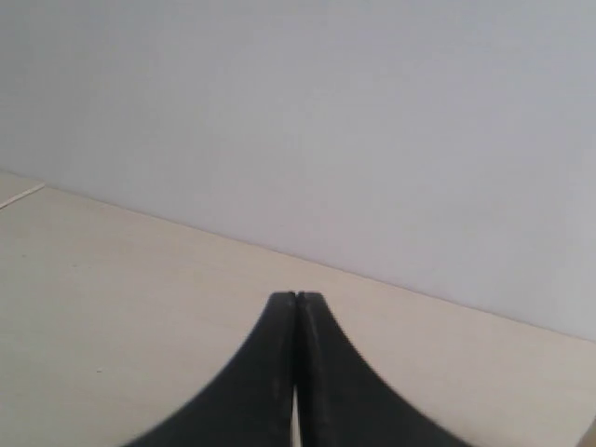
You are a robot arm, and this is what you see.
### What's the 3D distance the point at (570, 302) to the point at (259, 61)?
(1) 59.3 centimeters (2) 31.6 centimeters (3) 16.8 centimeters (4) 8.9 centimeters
1

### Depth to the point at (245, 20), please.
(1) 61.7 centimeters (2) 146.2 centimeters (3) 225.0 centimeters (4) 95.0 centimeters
1

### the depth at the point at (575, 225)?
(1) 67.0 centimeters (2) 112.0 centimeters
1

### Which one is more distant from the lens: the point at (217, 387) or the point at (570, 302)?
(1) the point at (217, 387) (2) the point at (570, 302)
2

